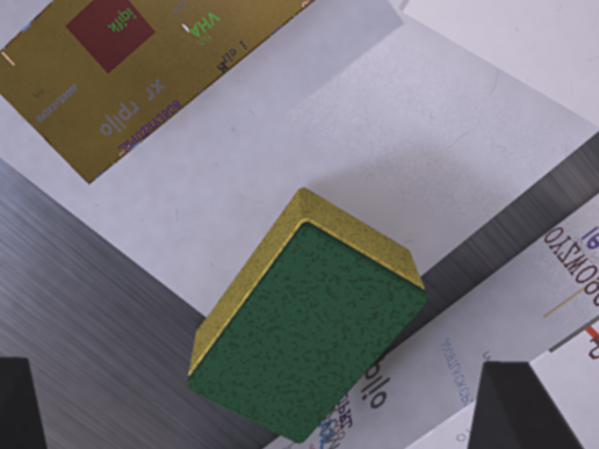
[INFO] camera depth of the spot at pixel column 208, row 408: 315 millimetres
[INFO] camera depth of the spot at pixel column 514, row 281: 273 millimetres
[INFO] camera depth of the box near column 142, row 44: 209 millimetres
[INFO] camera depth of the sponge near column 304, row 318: 248 millimetres
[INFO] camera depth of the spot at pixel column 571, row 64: 240 millimetres
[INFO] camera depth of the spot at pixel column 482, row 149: 263 millimetres
